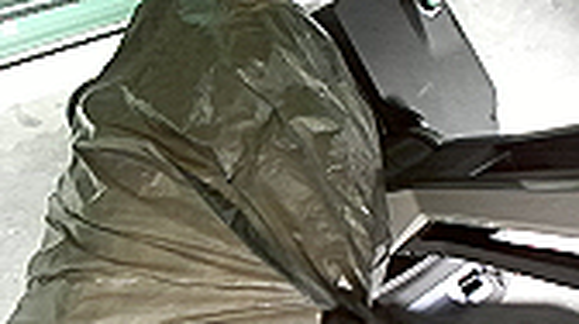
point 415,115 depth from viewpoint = 46.4 centimeters.
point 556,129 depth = 25.2 centimeters.
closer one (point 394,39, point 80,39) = Point 394,39.
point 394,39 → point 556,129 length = 33.6 centimeters.
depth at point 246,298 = 12.9 centimeters.
